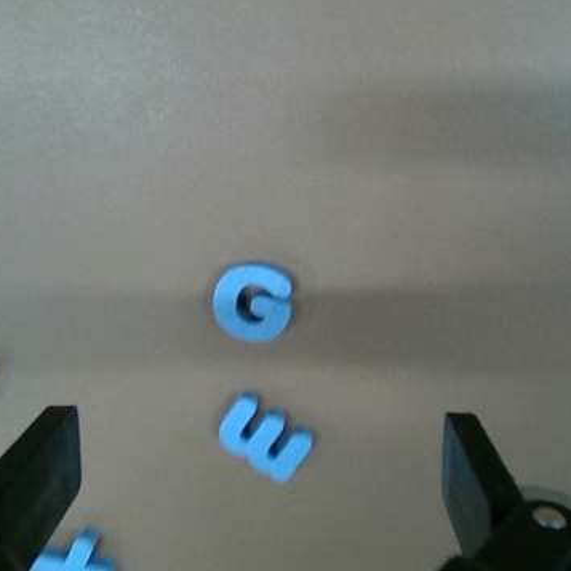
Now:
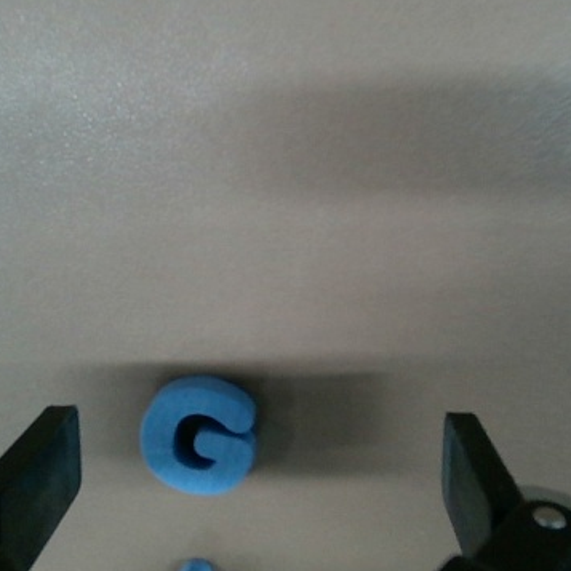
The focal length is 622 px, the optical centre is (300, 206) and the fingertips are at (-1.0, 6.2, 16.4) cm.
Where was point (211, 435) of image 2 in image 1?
[263, 301]
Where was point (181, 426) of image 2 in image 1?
[242, 292]
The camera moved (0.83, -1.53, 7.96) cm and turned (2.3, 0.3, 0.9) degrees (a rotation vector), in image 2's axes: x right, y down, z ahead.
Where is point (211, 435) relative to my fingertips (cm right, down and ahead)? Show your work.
Match in image 1: (263, 301)
Lens distortion: small
Corrected for the turn = (263, 301) rotated by (-2.3, -0.3, -0.9) degrees = (261, 327)
Parallax in y = 327 − 435 = -108 px
Pixels from centre = 327 − 206 = 121 px
Depth = (focal length × move down − pixels from centre × move ahead) / parallax = (622 × (-1.53) − 121 × 7.96) / (-108) = (-951.66 − 963.16) / (-108) = -1914.82 / (-108) = 17.7 cm
Right of the camera = (x − centre x) × depth / focal length = (211 − 300) × 17.7 / 622 = -2.5 cm
Down from the camera = (y − centre y) × depth / focal length = (435 − 206) × 17.7 / 622 = 6.5 cm
Offset = (right, down, depth) − fingertips = (-2.5, 6.5, 17.7) − (-1.0, 6.2, 16.4) = (-1.5, 0.3, 1.3) cm
Would the fingertips close on that exact spot? maybe
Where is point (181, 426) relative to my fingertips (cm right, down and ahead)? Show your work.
Match in image 1: (242, 292)
Lens distortion: small
Corrected for the turn = (242, 292) rotated by (-2.3, -0.3, -0.9) degrees = (240, 319)
Parallax in y = 319 − 426 = -107 px
Pixels from centre = 319 − 206 = 113 px
Depth = (focal length × move down − pixels from centre × move ahead) / parallax = (622 × (-1.53) − 113 × 7.96) / (-107) = (-951.66 − 899.48) / (-107) = -1851.14 / (-107) = 17.3 cm
Right of the camera = (x − centre x) × depth / focal length = (181 − 300) × 17.3 / 622 = -3.3 cm
Down from the camera = (y − centre y) × depth / focal length = (426 − 206) × 17.3 / 622 = 6.1 cm
Offset = (right, down, depth) − fingertips = (-3.3, 6.1, 17.3) − (-1.0, 6.2, 16.4) = (-2.3, -0.1, 0.9) cm
Would the fingertips close on that exact spot? maybe
